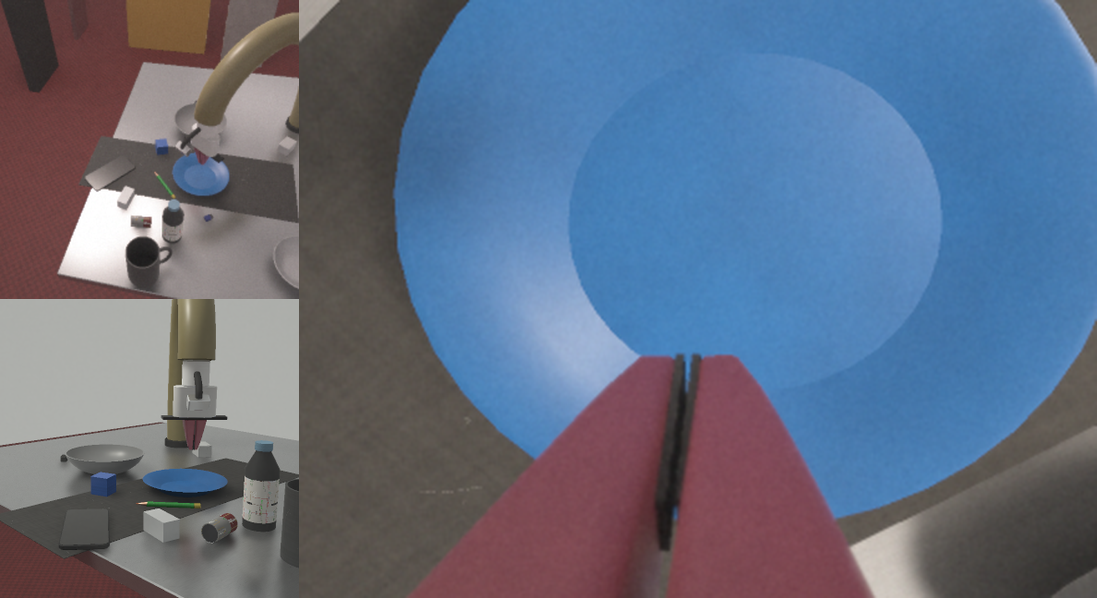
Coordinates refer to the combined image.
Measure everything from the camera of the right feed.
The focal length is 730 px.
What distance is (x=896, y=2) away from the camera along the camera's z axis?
0.16m

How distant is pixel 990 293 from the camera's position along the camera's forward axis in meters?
0.20

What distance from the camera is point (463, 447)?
253mm

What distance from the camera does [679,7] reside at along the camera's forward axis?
0.17 meters

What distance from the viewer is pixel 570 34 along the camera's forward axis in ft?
0.55

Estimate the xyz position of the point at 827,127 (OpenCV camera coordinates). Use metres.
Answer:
(0.034, -0.044, 0.185)

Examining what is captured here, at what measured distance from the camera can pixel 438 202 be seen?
0.609 ft

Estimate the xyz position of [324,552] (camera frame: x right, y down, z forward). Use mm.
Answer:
(-139, 95, 283)

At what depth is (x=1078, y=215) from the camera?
0.18 meters

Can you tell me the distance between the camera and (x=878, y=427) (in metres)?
0.22

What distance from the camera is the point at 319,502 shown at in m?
0.27

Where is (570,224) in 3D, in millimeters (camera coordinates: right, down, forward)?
(-35, -21, 203)
